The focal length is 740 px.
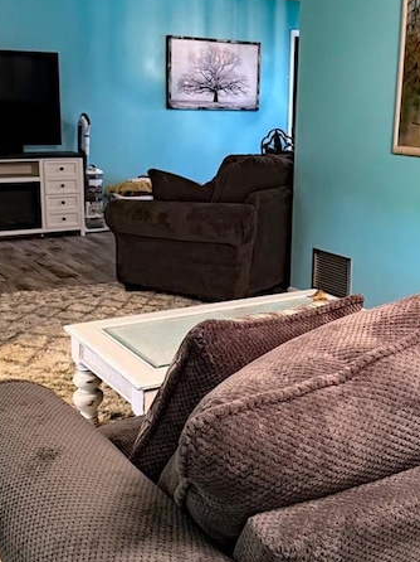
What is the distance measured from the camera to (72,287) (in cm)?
483

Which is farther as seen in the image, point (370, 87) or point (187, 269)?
point (187, 269)

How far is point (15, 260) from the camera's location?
18.4 ft

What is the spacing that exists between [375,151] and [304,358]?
3.02 metres

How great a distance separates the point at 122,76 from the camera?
22.6 ft

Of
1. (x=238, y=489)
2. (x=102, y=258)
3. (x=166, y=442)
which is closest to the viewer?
(x=238, y=489)

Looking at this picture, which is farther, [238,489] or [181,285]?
[181,285]

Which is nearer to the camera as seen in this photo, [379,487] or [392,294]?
[379,487]

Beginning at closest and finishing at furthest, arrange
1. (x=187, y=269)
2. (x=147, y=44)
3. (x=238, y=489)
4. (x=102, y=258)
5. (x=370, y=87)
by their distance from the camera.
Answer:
(x=238, y=489)
(x=370, y=87)
(x=187, y=269)
(x=102, y=258)
(x=147, y=44)

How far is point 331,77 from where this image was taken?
417 centimetres

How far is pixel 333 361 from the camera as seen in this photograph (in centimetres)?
108

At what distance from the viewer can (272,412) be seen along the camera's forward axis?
984 mm

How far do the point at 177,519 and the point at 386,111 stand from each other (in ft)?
10.4

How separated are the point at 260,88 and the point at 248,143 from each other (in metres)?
0.57

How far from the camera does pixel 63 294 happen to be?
4.66 meters

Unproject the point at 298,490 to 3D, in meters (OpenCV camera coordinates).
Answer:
(0.12, 0.29, 1.01)

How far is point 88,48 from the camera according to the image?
670 centimetres

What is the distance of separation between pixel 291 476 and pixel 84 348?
5.20 feet

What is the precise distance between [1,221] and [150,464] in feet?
17.3

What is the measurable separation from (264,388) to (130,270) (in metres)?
3.85

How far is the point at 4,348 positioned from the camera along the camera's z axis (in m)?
3.66

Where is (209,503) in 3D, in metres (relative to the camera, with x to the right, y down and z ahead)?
(0.00, 0.30, 1.02)

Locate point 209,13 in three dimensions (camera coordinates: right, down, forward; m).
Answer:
(0.00, -2.61, 7.12)
